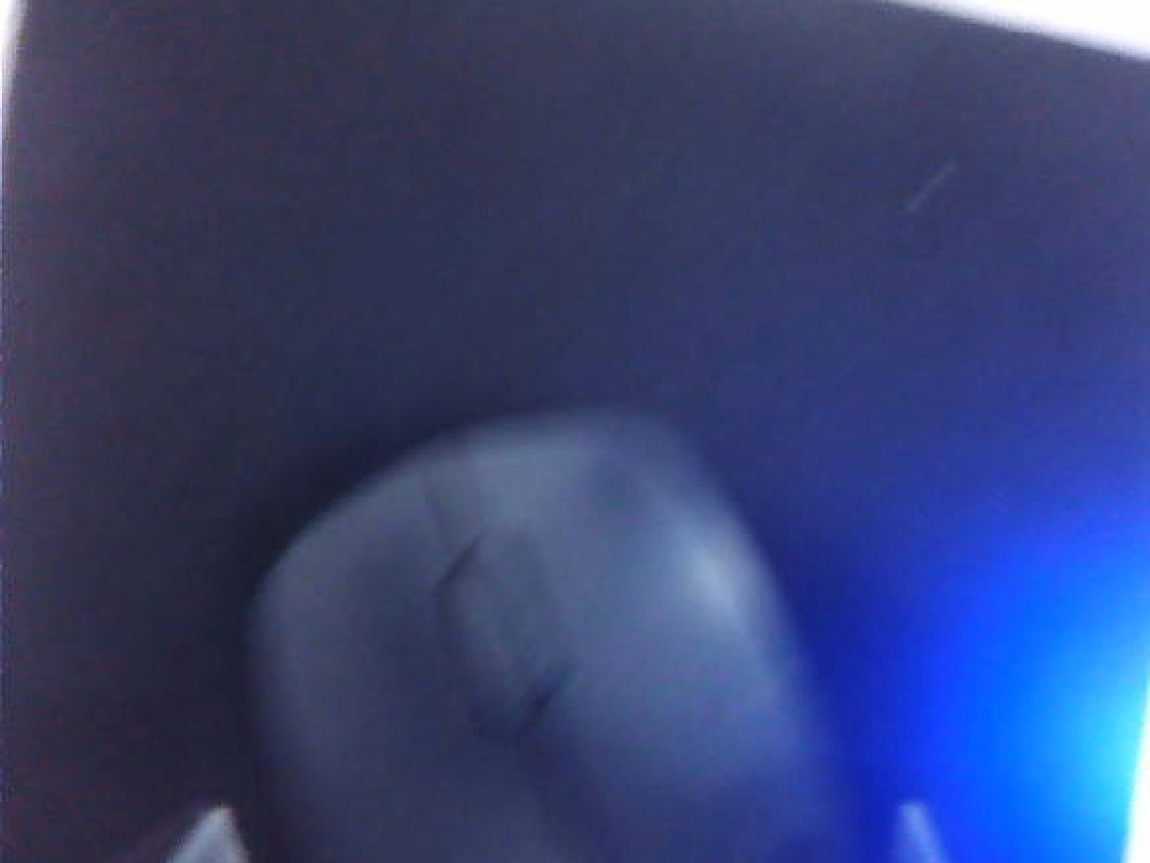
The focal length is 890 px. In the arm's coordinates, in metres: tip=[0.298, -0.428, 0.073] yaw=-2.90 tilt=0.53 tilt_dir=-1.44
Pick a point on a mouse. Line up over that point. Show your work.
Mouse: pixel (536, 712)
Spot straight below the gripper: (561, 785)
Gap right in the image: about -0.003 m
Gap up in the image: about 0.008 m
Image right, in the arm's axes = (cos(yaw), sin(yaw)) = (cos(-2.90), sin(-2.90)) = (-0.971, -0.239)
Image up, in the arm's axes = (-sin(yaw), cos(yaw)) = (0.239, -0.971)
Move = gap right * image right + gap up * image up = -0.003 * (-0.971, -0.239) + 0.008 * (0.239, -0.971) = (0.005, -0.007) m
Target = tip + move = (0.298, -0.428) + (0.005, -0.007) = (0.303, -0.435) m
Length of the move = sqrt(0.005^2 + (-0.007)^2) = 0.009 m
Lined up before moving (within 0.02 m)? 0.009 < 0.02, so yes
